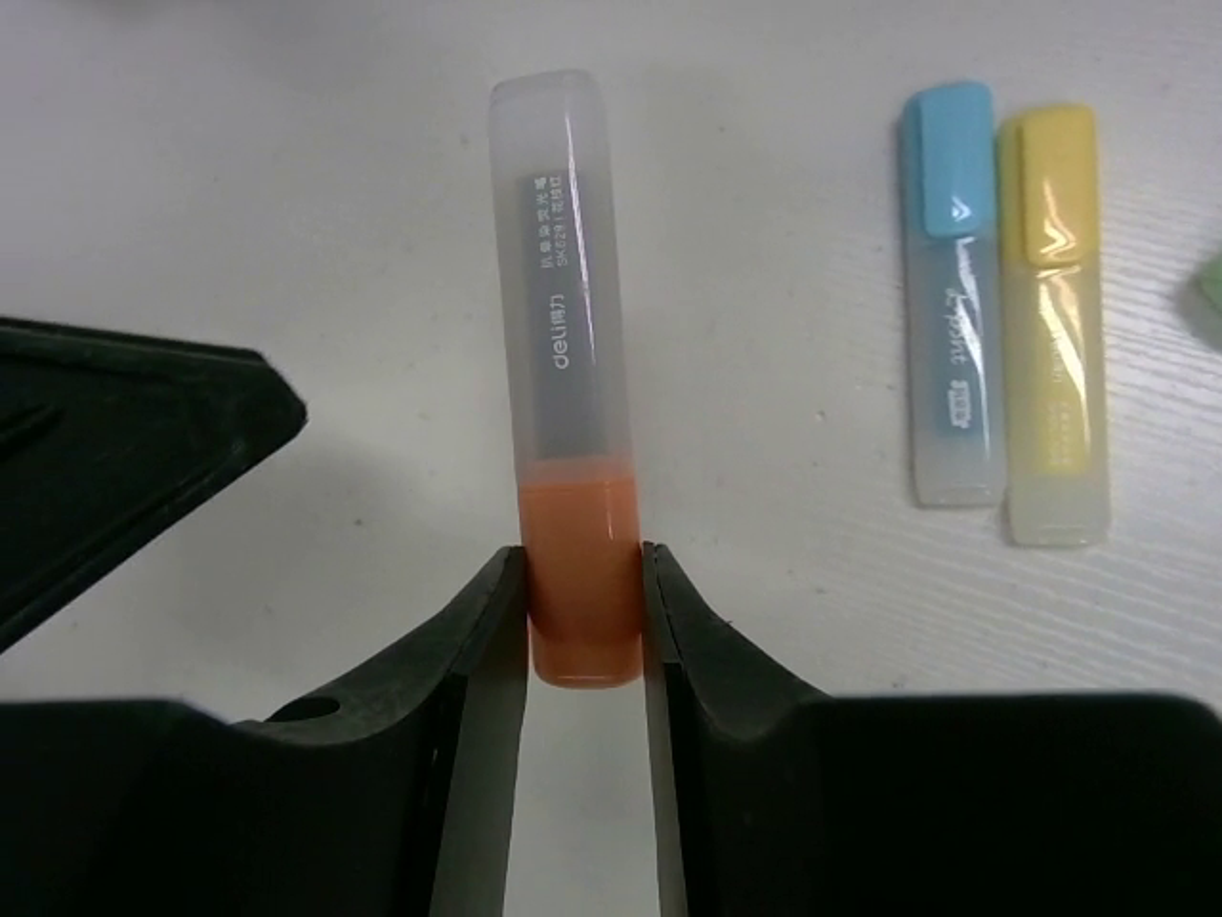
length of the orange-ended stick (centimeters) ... 11.6
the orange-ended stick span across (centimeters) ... 2.2
